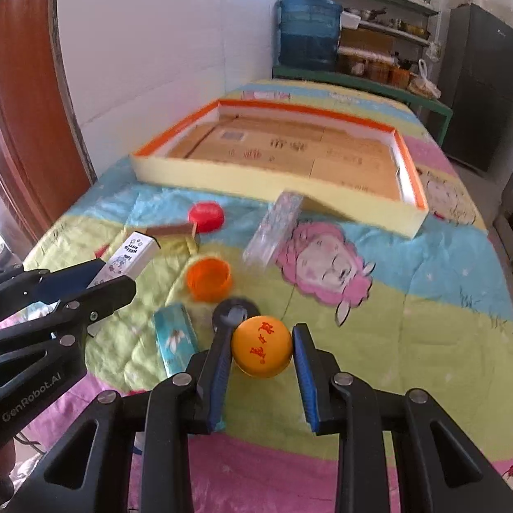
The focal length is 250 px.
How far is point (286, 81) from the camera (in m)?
0.643
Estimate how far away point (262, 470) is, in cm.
10.0
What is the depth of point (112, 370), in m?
0.130
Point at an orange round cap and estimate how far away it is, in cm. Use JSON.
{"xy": [262, 347], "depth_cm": 11.0}
